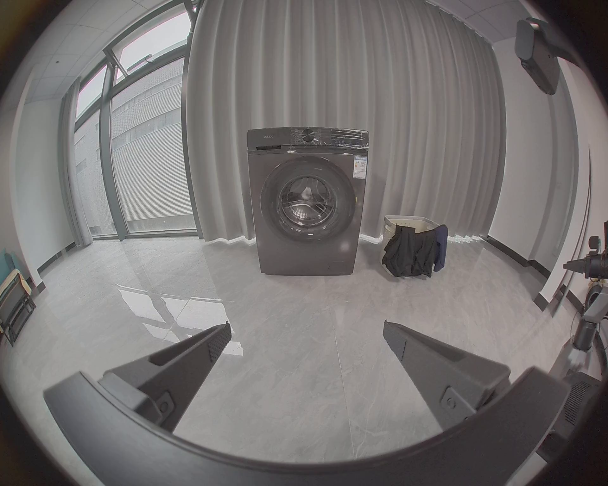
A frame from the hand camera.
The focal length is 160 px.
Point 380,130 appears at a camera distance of 111.6 cm.
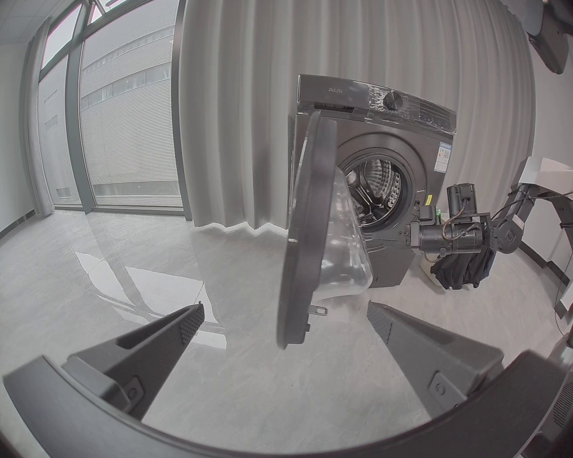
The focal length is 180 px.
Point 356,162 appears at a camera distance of 51.9 cm.
